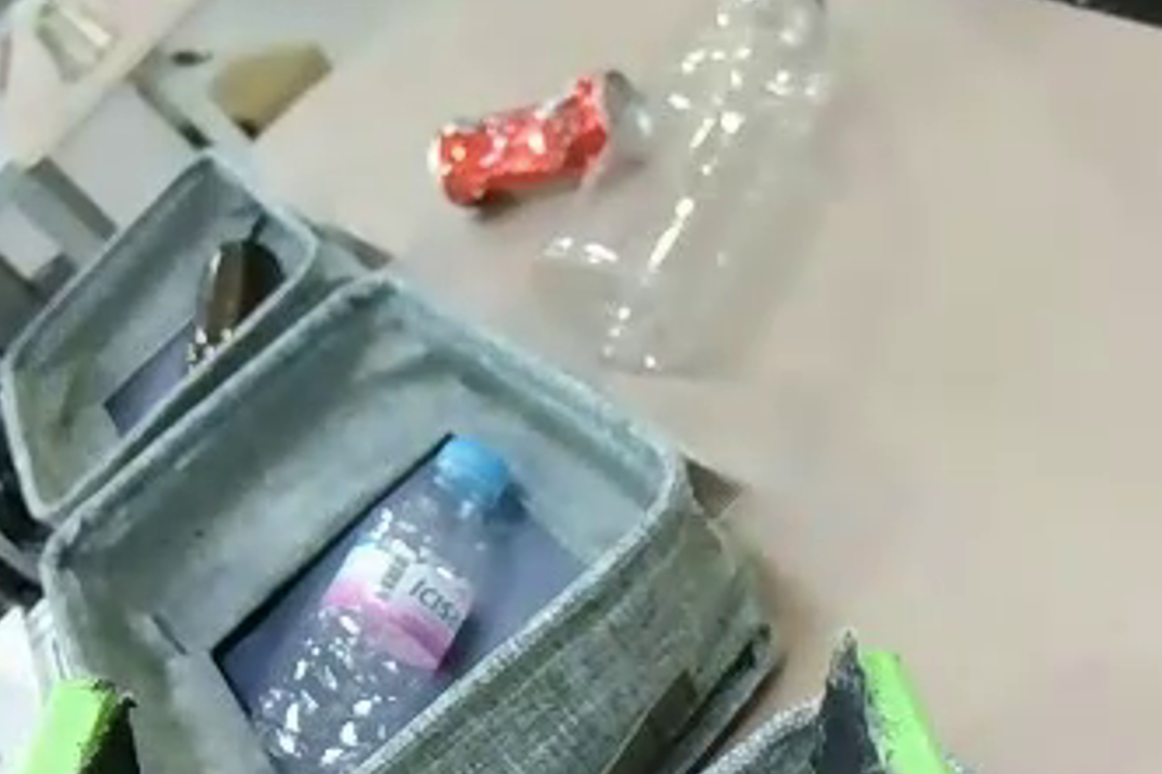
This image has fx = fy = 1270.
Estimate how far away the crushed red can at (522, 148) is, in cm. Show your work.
Real span ≈ 12.6 cm
Opposite edges: (438, 178), (640, 107)
Span in the image = sqrt((640 - 438)^2 + (178 - 107)^2) = 214 px
Distance = focal length * real span / span in the image = 1270 * 12.6 / 214 = 74.8 cm
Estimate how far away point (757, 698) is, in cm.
43.2
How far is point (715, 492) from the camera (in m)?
0.508
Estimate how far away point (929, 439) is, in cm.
45.7
